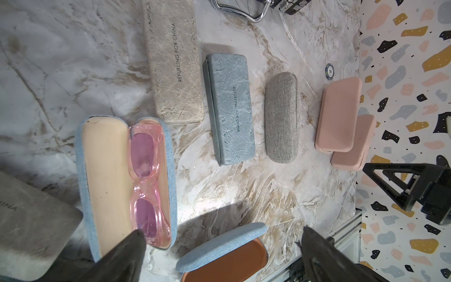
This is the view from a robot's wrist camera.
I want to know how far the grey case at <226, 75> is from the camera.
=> Along the camera's viewing axis, the grey case at <226, 75> is 236 millimetres out.
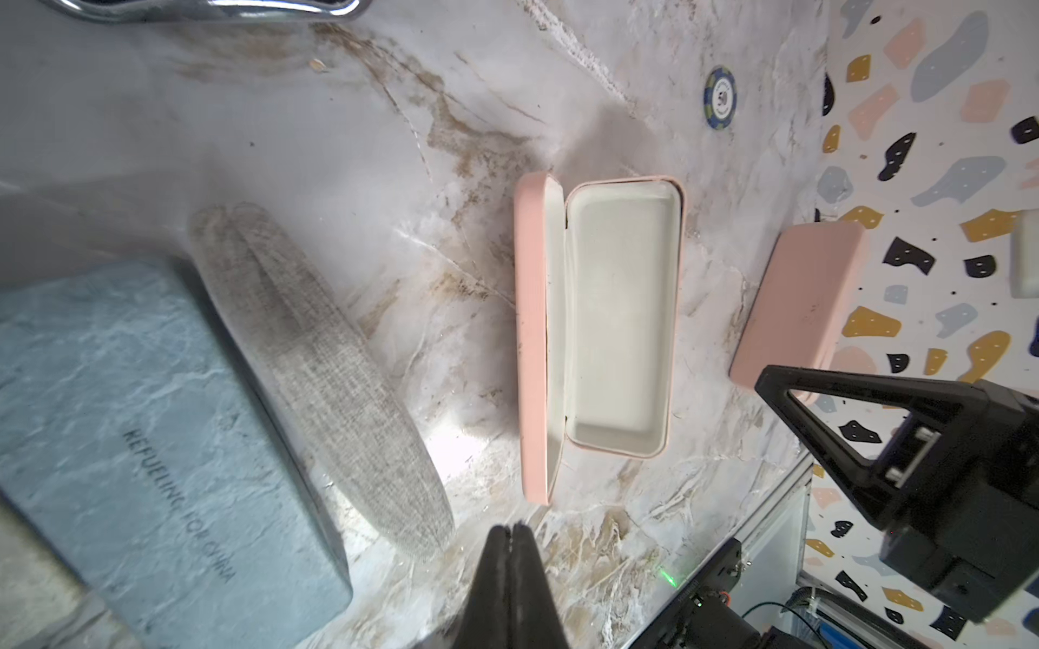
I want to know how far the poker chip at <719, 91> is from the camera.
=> Along the camera's viewing axis, the poker chip at <719, 91> is 276 millimetres out.
